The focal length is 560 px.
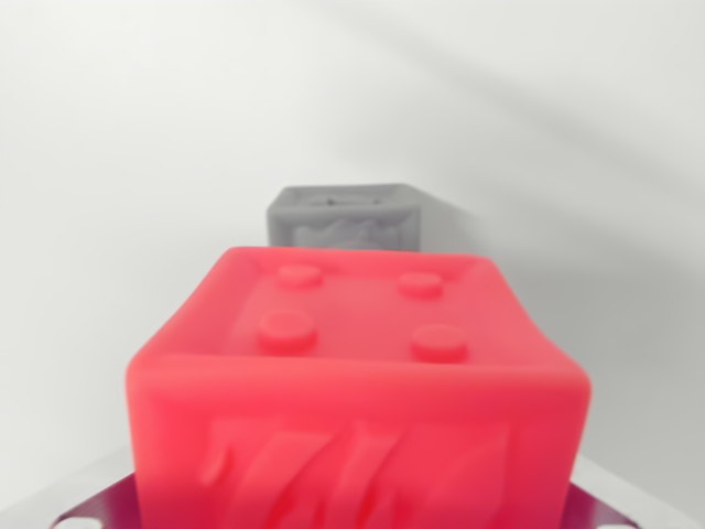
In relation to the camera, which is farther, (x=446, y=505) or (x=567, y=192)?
(x=567, y=192)

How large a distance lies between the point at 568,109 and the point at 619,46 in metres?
0.030

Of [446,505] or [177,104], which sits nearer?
[446,505]

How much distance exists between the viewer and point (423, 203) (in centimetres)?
24.3

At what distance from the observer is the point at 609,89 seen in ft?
0.758

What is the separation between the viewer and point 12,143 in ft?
0.772

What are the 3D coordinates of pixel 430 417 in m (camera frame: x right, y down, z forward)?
(0.008, 0.018, 0.068)

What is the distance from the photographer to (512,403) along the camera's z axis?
0.224ft

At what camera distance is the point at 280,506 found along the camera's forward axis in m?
0.073

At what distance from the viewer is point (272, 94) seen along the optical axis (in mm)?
230

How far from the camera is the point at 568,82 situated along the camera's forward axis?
0.755 feet

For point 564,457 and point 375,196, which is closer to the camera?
point 564,457

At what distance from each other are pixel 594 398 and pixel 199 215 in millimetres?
204

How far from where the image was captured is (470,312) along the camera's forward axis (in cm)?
8.4

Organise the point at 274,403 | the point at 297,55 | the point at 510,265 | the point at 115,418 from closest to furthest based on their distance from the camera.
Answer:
the point at 274,403 < the point at 297,55 < the point at 510,265 < the point at 115,418

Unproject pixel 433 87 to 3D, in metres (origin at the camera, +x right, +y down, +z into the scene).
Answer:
(0.029, -0.073, 0.230)

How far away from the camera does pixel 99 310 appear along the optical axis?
25.6 cm

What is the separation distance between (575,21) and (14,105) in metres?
0.230

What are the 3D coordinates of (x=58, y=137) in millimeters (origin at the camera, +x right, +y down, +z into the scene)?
(-126, -54, 235)

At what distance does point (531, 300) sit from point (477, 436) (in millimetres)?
197

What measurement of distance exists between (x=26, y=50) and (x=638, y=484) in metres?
0.343

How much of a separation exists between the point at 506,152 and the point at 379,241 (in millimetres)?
80

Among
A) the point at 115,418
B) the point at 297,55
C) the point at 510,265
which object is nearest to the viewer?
the point at 297,55
